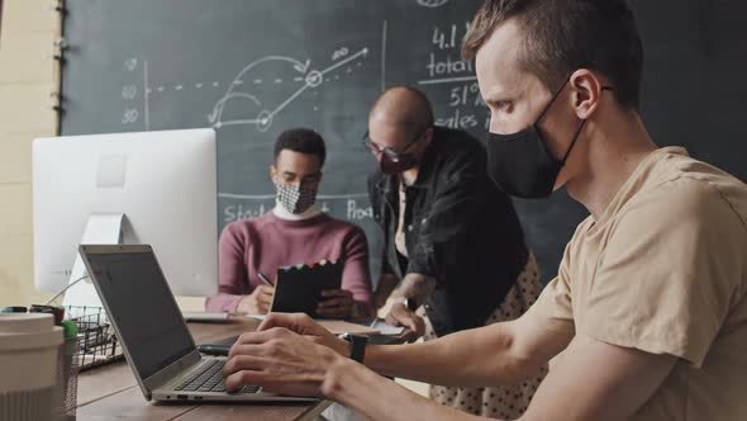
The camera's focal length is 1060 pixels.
The direct distance between the laptop keyboard at (210,379) and the laptop at (157,329) works out to eleven centimetres.
